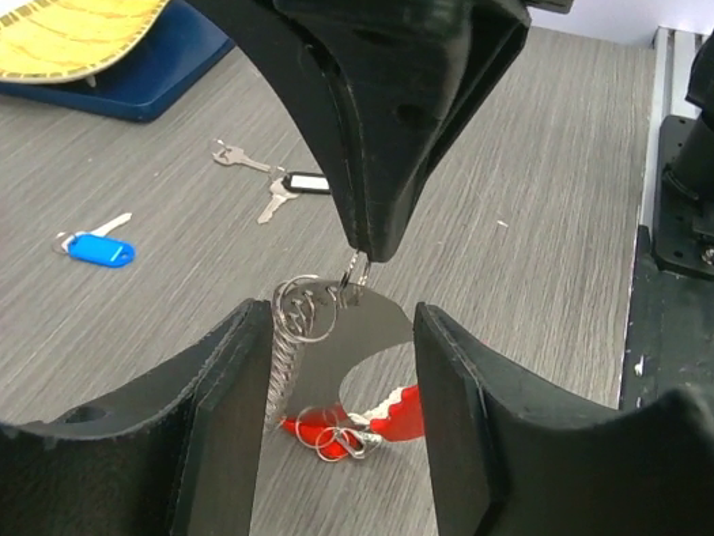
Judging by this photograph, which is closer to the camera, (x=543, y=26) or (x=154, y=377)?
(x=154, y=377)

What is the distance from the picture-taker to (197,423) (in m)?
0.079

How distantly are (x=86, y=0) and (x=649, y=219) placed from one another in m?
0.629

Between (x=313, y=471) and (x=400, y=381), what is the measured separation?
0.233 feet

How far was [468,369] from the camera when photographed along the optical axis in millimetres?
95

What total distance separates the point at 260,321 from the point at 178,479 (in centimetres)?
6.5

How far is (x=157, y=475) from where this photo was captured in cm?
6.3

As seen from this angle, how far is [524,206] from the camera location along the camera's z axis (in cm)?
41.7

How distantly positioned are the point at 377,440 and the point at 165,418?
0.761 feet

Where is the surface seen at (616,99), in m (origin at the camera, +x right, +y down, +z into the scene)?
(0.258, -0.167, 0.523)

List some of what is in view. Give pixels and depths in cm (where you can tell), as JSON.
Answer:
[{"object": "keys", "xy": [99, 250], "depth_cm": 37.3}, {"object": "keyring", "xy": [303, 308]}]

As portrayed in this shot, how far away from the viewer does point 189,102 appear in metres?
0.504

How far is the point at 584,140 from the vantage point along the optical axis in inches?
18.76

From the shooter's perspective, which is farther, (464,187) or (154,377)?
(464,187)

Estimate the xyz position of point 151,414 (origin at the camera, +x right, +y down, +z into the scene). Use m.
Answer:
(-0.029, 0.020, 0.075)

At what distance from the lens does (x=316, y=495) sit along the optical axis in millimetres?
273

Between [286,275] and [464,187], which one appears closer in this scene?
[286,275]

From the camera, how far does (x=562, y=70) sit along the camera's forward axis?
559mm
